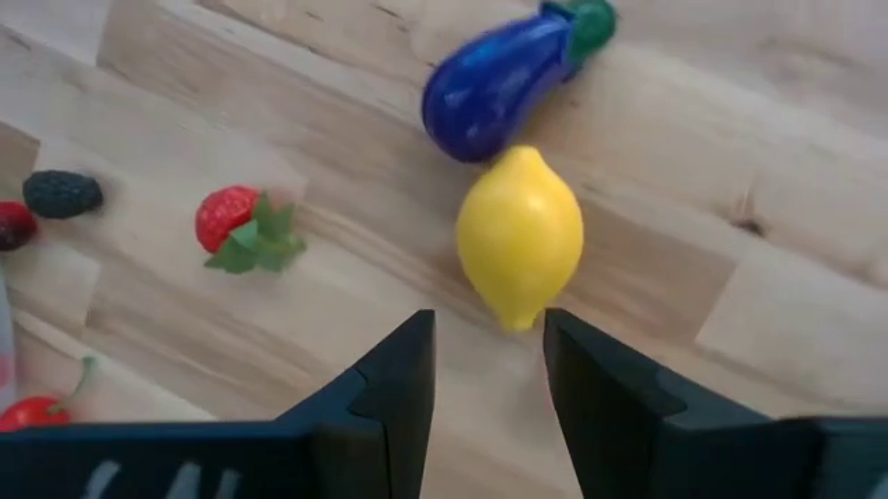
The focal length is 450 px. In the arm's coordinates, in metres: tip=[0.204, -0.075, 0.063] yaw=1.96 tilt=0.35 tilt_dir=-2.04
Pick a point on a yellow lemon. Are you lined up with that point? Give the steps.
Yellow lemon: at (521, 257)
Going straight down, the gripper lands at: (513, 294)
Error right in the image ≈ 0.002 m
Error up in the image ≈ 0.012 m
Image right, in the arm's axes = (cos(yaw), sin(yaw)) = (cos(1.96), sin(1.96)) = (-0.379, 0.925)
Image up, in the arm's axes = (-sin(yaw), cos(yaw)) = (-0.925, -0.379)
Move = error right · image right + error up · image up = 0.002 · (-0.379, 0.925) + 0.012 · (-0.925, -0.379) = (-0.012, -0.003) m
Target = tip + move = (0.204, -0.075) + (-0.012, -0.003) = (0.192, -0.078) m
Length of the move = √((-0.012)² + (-0.003)²) = 0.012 m
Lined up (within 0.02 m)? 0.012 < 0.02, so yes
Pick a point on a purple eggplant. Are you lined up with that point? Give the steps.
Purple eggplant: at (500, 86)
Going straight down, the gripper lands at: (513, 294)
Error right in the image ≈ -0.006 m
Error up in the image ≈ 0.069 m
Image right, in the arm's axes = (cos(yaw), sin(yaw)) = (cos(1.96), sin(1.96)) = (-0.379, 0.925)
Image up, in the arm's axes = (-sin(yaw), cos(yaw)) = (-0.925, -0.379)
Move = error right · image right + error up · image up = -0.006 · (-0.379, 0.925) + 0.069 · (-0.925, -0.379) = (-0.062, -0.032) m
Target = tip + move = (0.204, -0.075) + (-0.062, -0.032) = (0.142, -0.107) m
Length of the move = √((-0.062)² + (-0.032)²) = 0.070 m
Lined up (within 0.02 m)? 0.070 ≥ 0.02, so no
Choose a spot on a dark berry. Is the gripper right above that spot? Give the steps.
Dark berry: at (63, 191)
Going straight down, the gripper lands at: (513, 294)
Error right in the image ≈ -0.203 m
Error up in the image ≈ 0.036 m
Image right, in the arm's axes = (cos(yaw), sin(yaw)) = (cos(1.96), sin(1.96)) = (-0.379, 0.925)
Image up, in the arm's axes = (-sin(yaw), cos(yaw)) = (-0.925, -0.379)
Move = error right · image right + error up · image up = -0.203 · (-0.379, 0.925) + 0.036 · (-0.925, -0.379) = (0.044, -0.201) m
Target = tip + move = (0.204, -0.075) + (0.044, -0.201) = (0.248, -0.276) m
Length of the move = √(0.044² + (-0.201)²) = 0.206 m
Lined up (within 0.02 m)? 0.206 ≥ 0.02, so no
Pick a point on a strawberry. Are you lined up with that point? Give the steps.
Strawberry: at (243, 222)
Going straight down, the gripper lands at: (513, 294)
Error right in the image ≈ -0.106 m
Error up in the image ≈ 0.023 m
Image right, in the arm's axes = (cos(yaw), sin(yaw)) = (cos(1.96), sin(1.96)) = (-0.379, 0.925)
Image up, in the arm's axes = (-sin(yaw), cos(yaw)) = (-0.925, -0.379)
Move = error right · image right + error up · image up = -0.106 · (-0.379, 0.925) + 0.023 · (-0.925, -0.379) = (0.019, -0.107) m
Target = tip + move = (0.204, -0.075) + (0.019, -0.107) = (0.223, -0.182) m
Length of the move = √(0.019² + (-0.107)²) = 0.109 m
Lined up (within 0.02 m)? 0.109 ≥ 0.02, so no
